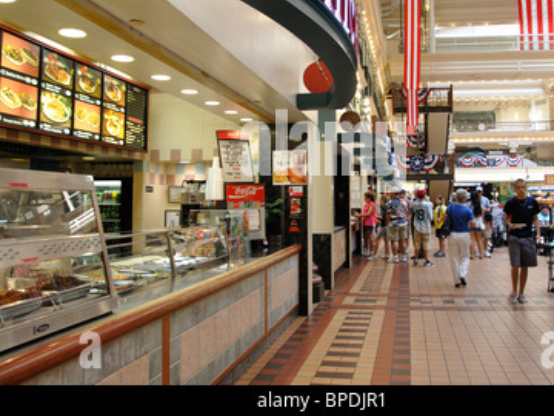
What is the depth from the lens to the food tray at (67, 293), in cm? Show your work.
Edge pixels: (42, 297), (92, 288)
Real span parallel to the image plane ≈ 26.8 cm
Span in the image = √((92 − 42)² + (297 − 288)²) = 51 px
Focal length ≈ 480 px
Depth = focal length × real span ÷ span in the image = 480 × 26.8 ÷ 51 = 252.2 cm
